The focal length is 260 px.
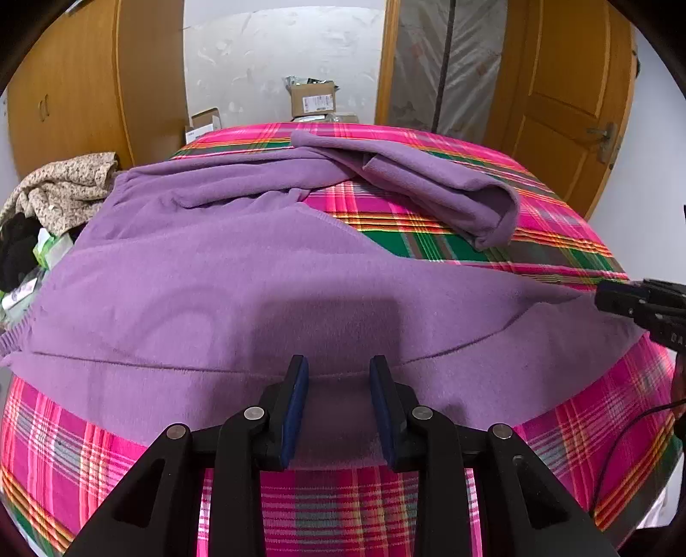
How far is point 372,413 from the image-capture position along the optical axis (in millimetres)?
112

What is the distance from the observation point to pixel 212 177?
22.6 cm

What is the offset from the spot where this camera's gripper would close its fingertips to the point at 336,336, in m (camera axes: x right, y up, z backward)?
(-0.002, 0.013, -0.005)

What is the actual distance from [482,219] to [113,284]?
295mm

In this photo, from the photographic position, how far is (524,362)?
0.127 m

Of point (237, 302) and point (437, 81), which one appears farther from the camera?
point (437, 81)

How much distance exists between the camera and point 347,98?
1.018 meters

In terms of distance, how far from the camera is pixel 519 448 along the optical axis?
0.055 m

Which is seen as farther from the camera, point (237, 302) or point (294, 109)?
point (294, 109)

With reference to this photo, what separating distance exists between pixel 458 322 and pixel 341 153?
0.197 m

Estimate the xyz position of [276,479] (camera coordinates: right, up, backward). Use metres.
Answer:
(-0.029, -0.083, -0.095)

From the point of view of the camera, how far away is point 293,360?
0.369 feet

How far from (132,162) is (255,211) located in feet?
2.843

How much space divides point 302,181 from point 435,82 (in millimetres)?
1596

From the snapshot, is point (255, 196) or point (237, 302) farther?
point (255, 196)

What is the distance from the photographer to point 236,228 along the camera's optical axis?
7.04 inches

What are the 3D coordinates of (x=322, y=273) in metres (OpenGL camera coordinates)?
(-0.012, 0.013, -0.159)

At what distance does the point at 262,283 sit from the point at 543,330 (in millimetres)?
188

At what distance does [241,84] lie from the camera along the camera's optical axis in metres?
0.895

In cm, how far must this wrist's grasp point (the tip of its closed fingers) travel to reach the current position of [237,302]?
7.0

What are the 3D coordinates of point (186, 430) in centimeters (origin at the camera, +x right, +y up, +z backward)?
(-4.9, -4.3, -6.6)

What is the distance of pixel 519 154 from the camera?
1.067m

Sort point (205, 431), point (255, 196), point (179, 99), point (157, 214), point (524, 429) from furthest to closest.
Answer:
1. point (179, 99)
2. point (255, 196)
3. point (157, 214)
4. point (524, 429)
5. point (205, 431)

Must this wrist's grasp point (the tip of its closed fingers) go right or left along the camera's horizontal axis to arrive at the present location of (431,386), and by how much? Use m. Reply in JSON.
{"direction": "right", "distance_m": 0.044}

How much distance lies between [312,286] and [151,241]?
0.467ft

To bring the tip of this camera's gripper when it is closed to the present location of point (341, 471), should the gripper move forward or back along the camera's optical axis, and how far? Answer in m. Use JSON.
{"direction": "back", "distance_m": 0.030}

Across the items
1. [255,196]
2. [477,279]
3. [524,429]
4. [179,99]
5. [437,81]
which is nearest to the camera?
[524,429]
